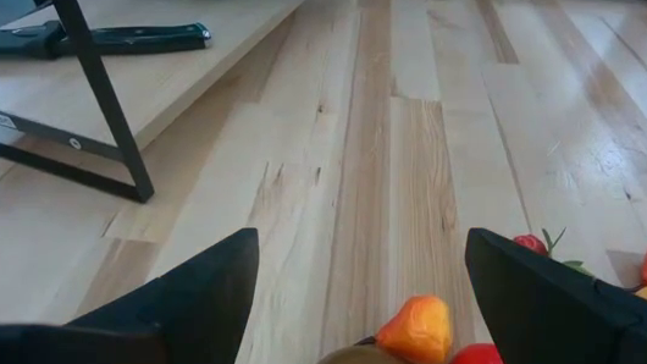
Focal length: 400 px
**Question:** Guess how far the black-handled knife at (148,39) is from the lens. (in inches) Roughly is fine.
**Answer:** About 12 inches.

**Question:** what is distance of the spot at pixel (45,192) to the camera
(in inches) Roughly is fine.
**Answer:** About 10 inches.

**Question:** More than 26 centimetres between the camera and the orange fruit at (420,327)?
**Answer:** No.

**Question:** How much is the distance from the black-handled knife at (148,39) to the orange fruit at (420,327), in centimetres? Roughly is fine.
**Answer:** About 27 centimetres.

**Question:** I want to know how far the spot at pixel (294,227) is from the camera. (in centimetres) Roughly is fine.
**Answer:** About 24 centimetres.

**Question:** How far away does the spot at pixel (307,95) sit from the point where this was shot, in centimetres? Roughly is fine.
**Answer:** About 35 centimetres.

